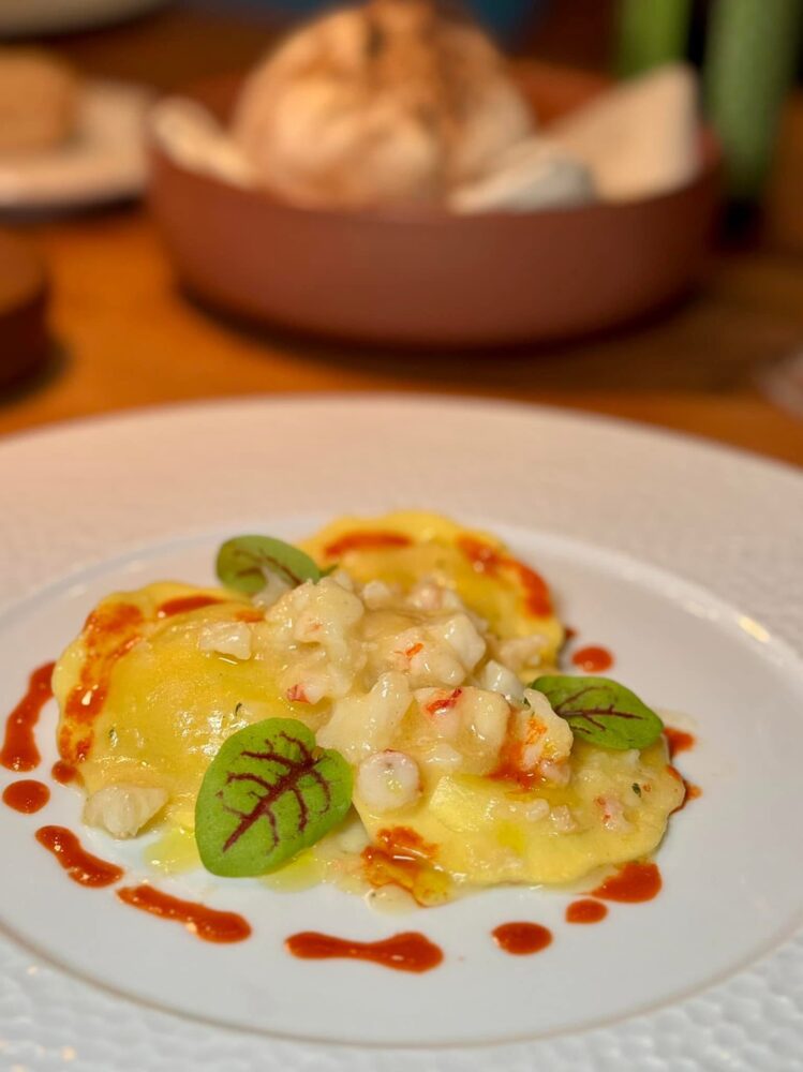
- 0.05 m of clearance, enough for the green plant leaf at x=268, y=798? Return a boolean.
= True
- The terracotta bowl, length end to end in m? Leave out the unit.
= 0.177
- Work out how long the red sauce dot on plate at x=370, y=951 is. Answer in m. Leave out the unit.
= 0.033
